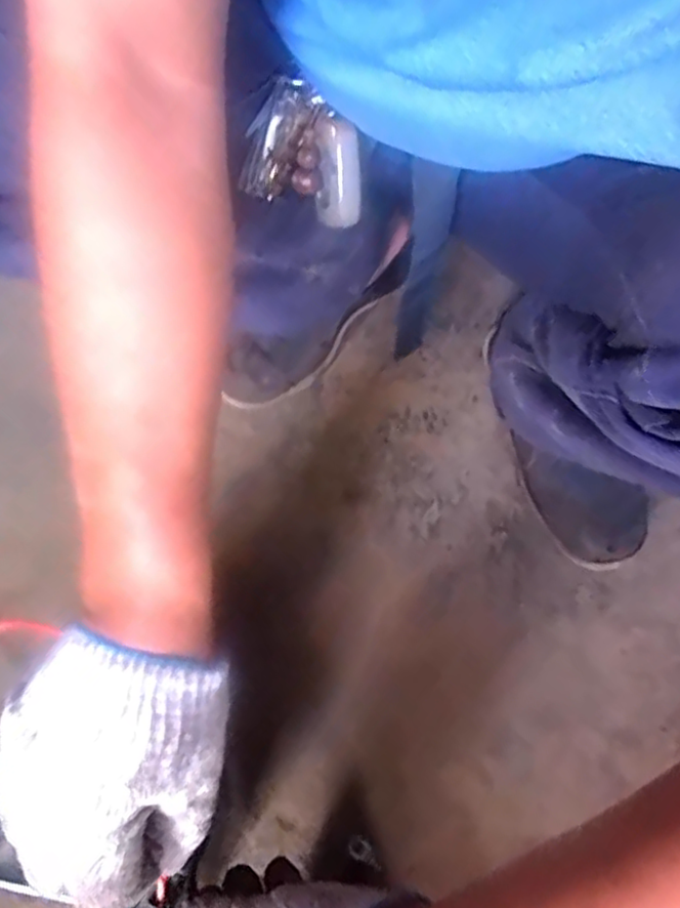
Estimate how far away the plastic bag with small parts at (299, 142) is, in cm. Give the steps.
Opposite edges: (280, 76), (350, 227)
True span ≈ 10.5 cm
Span in pixels = √((350 - 280)² + (227 - 76)²) = 166 px
Focal length ≈ 650 px
Depth = focal length · true span / span in pixels = 650 · 10.5 / 166 = 41.1 cm
